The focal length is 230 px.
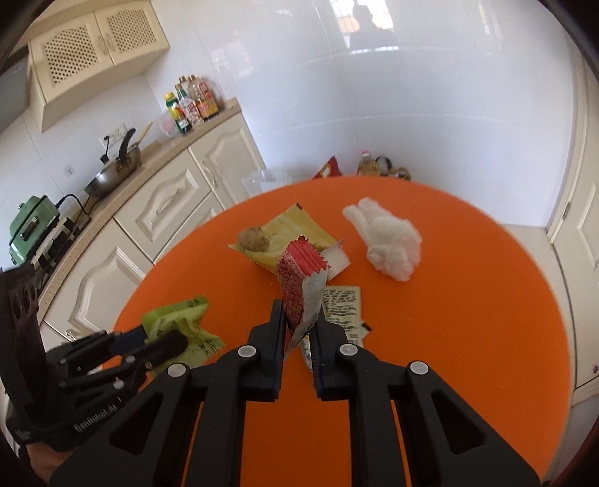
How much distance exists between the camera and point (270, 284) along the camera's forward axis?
24.3 centimetres

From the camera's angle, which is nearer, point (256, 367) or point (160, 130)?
point (256, 367)

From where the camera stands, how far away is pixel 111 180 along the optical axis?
67.5 centimetres

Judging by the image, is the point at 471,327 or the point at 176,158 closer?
the point at 471,327

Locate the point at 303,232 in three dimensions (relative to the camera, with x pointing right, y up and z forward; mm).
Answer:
(10, 16, 254)

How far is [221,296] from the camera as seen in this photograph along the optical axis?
25.3 centimetres

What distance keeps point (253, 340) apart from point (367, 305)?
131 mm

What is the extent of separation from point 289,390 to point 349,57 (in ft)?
3.48

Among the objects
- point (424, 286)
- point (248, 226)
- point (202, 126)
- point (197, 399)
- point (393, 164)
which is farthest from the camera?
point (393, 164)

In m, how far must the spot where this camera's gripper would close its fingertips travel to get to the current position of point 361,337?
0.08

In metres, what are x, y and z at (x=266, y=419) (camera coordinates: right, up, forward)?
(-0.021, -0.134, 0.142)

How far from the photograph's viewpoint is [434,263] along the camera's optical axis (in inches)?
7.62

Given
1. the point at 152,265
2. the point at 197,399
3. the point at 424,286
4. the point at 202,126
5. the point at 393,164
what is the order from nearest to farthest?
the point at 197,399 → the point at 424,286 → the point at 152,265 → the point at 202,126 → the point at 393,164

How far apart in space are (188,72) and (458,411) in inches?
58.48

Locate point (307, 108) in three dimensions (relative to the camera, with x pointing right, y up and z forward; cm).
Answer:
(6.0, 64.5, 94.1)

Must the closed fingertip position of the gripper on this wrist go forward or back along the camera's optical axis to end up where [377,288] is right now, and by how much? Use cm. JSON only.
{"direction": "forward", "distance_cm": 6.9}

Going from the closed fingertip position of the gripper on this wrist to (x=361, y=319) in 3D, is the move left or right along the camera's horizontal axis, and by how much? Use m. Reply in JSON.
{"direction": "right", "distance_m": 0.056}

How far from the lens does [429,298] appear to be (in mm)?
172

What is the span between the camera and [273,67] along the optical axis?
0.82m

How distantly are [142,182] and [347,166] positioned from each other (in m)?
0.94

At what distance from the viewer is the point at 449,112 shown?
69.2 cm

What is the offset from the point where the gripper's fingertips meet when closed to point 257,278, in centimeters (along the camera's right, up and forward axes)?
(-4.3, 0.1, 12.6)

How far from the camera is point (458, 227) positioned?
211 millimetres

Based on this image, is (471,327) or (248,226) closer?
(471,327)

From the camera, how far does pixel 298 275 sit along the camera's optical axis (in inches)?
3.02

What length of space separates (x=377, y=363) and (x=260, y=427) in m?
0.13

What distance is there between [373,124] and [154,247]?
1.03 m
